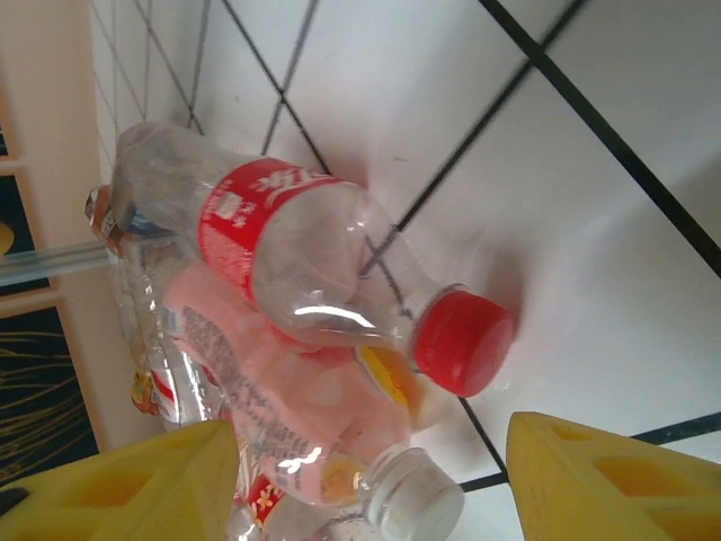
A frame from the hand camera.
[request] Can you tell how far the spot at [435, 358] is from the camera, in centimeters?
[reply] 13.0 cm.
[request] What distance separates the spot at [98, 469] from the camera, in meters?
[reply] 0.070 m.
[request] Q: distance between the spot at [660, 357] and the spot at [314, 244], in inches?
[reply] 4.3 in.
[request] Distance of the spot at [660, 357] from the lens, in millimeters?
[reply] 112 mm.
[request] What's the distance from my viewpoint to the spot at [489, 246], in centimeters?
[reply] 14.7 cm.
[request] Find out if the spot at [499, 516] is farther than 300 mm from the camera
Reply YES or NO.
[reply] NO.
